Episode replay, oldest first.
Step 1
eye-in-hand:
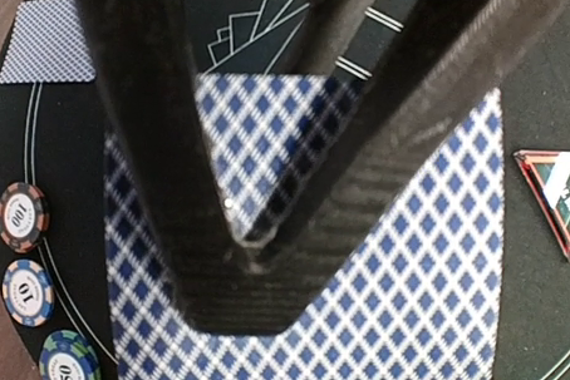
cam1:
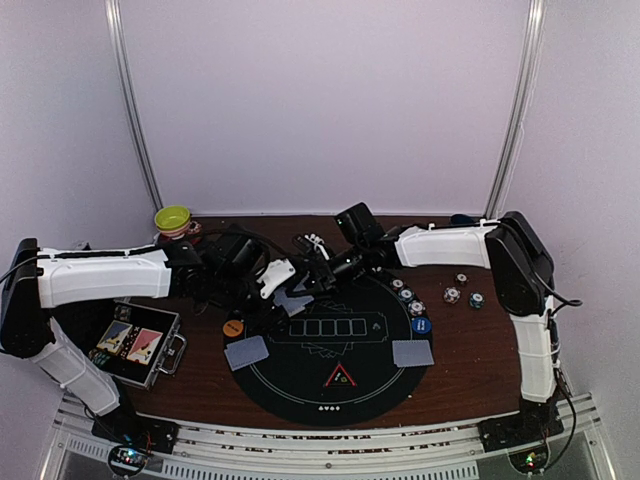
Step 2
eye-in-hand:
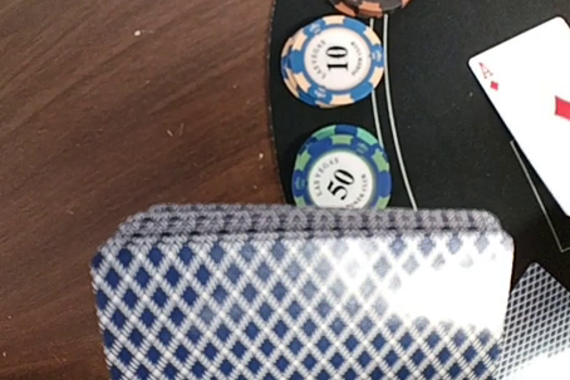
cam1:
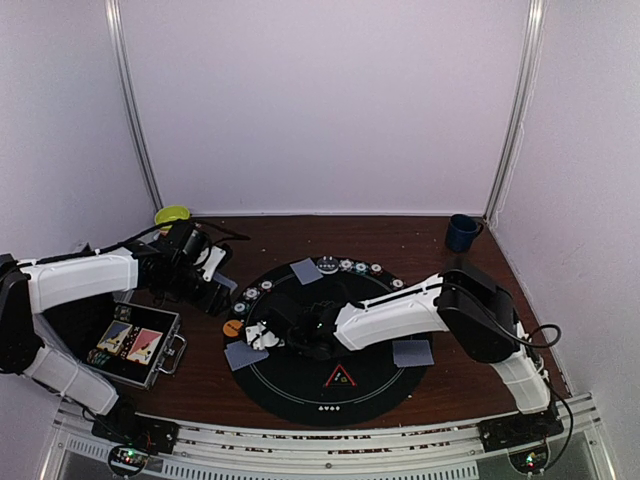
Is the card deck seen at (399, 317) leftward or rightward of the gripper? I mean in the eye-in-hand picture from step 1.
Right

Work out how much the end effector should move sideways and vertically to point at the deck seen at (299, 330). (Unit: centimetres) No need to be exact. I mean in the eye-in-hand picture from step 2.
0 cm to the left, 4 cm up

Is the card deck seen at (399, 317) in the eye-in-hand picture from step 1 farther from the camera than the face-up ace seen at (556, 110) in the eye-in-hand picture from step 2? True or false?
False

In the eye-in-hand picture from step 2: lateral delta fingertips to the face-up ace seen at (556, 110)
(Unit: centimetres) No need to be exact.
12 cm to the right

